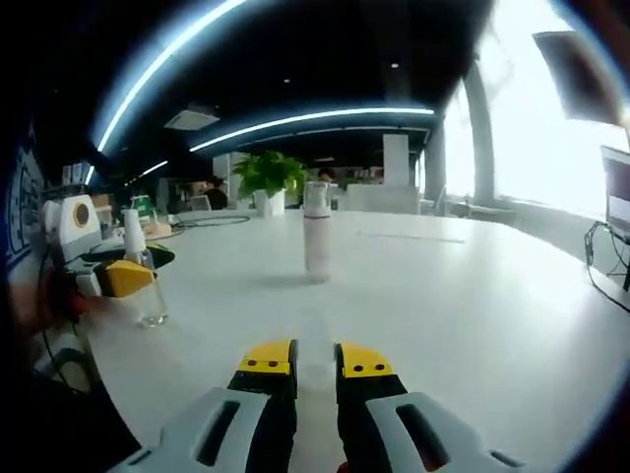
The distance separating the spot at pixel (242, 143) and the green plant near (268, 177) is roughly four hundred eighty-one centimetres.
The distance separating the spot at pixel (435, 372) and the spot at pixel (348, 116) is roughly four hundred sixty-eight centimetres.
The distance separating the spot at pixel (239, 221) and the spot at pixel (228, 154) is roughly five hundred eighteen centimetres.
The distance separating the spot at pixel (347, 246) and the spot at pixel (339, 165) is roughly five hundred fifty-four centimetres.
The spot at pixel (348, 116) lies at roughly three hundred eighty-four centimetres from the camera.
